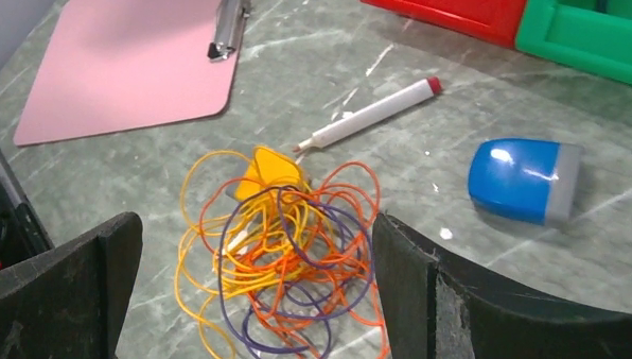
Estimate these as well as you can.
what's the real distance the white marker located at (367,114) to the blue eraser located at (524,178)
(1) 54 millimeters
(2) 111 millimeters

2

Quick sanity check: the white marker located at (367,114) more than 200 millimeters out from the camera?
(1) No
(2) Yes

2

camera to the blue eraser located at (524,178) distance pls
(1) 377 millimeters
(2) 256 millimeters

2

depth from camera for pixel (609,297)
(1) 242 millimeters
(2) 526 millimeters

1

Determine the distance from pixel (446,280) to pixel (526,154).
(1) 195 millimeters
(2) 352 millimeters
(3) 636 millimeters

1

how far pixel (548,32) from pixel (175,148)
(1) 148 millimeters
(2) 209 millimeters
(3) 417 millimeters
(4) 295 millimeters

4

